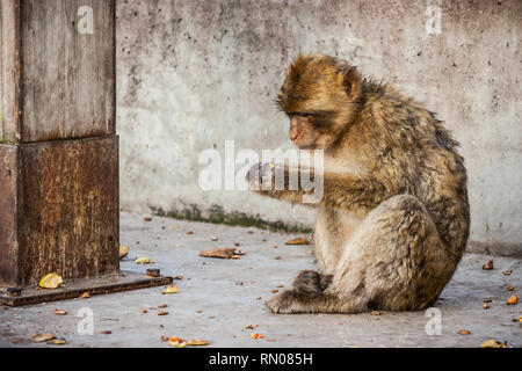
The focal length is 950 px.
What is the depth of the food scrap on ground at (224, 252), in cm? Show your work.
Endpoints: (199, 253), (244, 253)
True size ≈ 34.2 cm
Size in the image = 244 - 199 = 45 px
Distance from the camera = focal length · true size / size in the image = 950 · 34.2 / 45 = 722.0 cm
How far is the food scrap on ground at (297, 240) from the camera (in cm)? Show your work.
Endpoints: (285, 242), (309, 242)
True size ≈ 19.2 cm
Size in the image = 309 - 285 = 24 px
Distance from the camera = focal length · true size / size in the image = 950 · 19.2 / 24 = 760.0 cm
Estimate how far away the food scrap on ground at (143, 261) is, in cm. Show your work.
Endpoints: (134, 260), (151, 260)
True size ≈ 11.9 cm
Size in the image = 151 - 134 = 17 px
Distance from the camera = focal length · true size / size in the image = 950 · 11.9 / 17 = 665.0 cm
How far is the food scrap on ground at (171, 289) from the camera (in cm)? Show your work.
Endpoints: (162, 290), (178, 290)
True size ≈ 9.8 cm
Size in the image = 178 - 162 = 16 px
Distance from the camera = focal length · true size / size in the image = 950 · 9.8 / 16 = 581.9 cm
